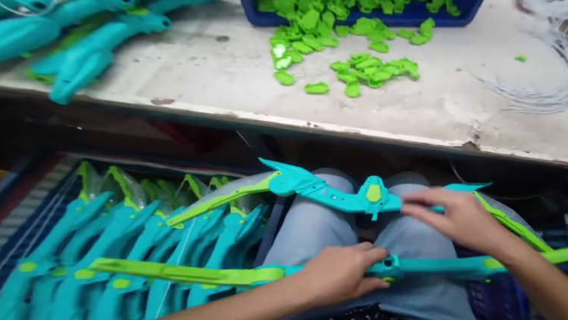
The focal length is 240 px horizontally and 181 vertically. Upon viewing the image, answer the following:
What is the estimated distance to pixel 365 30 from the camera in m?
0.462

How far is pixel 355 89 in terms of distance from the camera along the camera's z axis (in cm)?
39.0

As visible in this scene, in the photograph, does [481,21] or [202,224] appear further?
[202,224]

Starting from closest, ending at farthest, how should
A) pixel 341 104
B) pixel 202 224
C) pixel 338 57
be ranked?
1. pixel 341 104
2. pixel 338 57
3. pixel 202 224

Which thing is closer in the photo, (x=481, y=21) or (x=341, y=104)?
(x=341, y=104)

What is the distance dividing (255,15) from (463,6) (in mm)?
439

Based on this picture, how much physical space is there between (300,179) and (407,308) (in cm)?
30.4

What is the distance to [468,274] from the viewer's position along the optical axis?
0.285m

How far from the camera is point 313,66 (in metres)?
0.436

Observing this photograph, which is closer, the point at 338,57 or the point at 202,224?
the point at 338,57

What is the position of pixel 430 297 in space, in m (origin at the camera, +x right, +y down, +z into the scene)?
(0.212, 0.274, 0.305)

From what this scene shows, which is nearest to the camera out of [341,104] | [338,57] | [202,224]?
[341,104]

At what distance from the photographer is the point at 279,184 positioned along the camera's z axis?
1.401ft

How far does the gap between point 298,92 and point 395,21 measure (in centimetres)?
32.2

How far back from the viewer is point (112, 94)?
45.3 centimetres

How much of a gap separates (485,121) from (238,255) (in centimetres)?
71.0

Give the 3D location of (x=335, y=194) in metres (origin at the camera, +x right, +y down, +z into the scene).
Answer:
(0.087, 0.077, 0.400)

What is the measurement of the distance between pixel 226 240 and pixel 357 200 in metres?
0.377

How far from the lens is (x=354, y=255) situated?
274 millimetres

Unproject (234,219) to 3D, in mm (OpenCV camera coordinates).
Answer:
(-111, 191, 641)

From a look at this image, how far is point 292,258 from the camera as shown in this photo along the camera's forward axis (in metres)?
0.389

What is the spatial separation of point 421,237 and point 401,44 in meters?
0.489

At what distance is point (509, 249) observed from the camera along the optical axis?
6.91 inches
